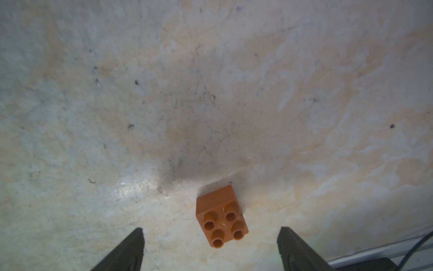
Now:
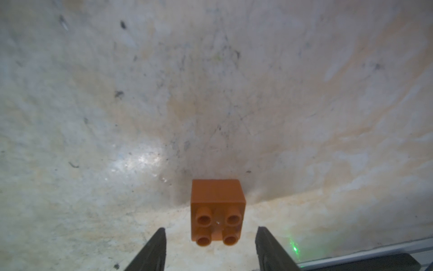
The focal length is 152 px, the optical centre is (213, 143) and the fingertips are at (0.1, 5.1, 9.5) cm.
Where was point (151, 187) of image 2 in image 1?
[152, 198]
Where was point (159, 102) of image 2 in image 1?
[159, 131]
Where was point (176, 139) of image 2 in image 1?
[172, 157]
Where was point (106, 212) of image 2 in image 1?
[113, 222]
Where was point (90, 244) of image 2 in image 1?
[96, 254]
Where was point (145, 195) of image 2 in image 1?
[147, 206]
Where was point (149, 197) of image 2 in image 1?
[150, 207]
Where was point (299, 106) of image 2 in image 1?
[263, 130]
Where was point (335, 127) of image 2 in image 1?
[293, 144]
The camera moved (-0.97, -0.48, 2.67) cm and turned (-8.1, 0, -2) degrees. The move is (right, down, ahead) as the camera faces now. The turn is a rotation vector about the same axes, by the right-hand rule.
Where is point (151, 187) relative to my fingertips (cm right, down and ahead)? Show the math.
Match in image 1: (152, 198)
Lens distortion: small, but non-square pixels can throw off triangulation
Depth by eye: about 9.9 cm
Right of the camera: about -4.1 cm
Down from the camera: about 2.7 cm
From the fingertips = (right, down, depth) - fingertips = (-4.1, 2.7, 9.9) - (0.1, 5.1, 9.5) = (-4.2, -2.4, 0.4) cm
Would the fingertips close on that exact spot? no
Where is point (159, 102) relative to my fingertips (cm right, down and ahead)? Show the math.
Match in image 1: (159, 131)
Lens distortion: small
Corrected for the turn = (159, 131) rotated by (8.1, 0, 2) degrees = (159, 107)
Disparity in y = 107 - 102 = 5 px, too small to triangulate
Depth by eye: about 7.7 cm
Right of the camera: about -2.8 cm
Down from the camera: about -1.9 cm
From the fingertips = (right, down, depth) - fingertips = (-2.8, -1.9, 7.7) - (0.1, 5.1, 9.5) = (-2.9, -7.0, -1.8) cm
Would the fingertips close on that exact spot? no
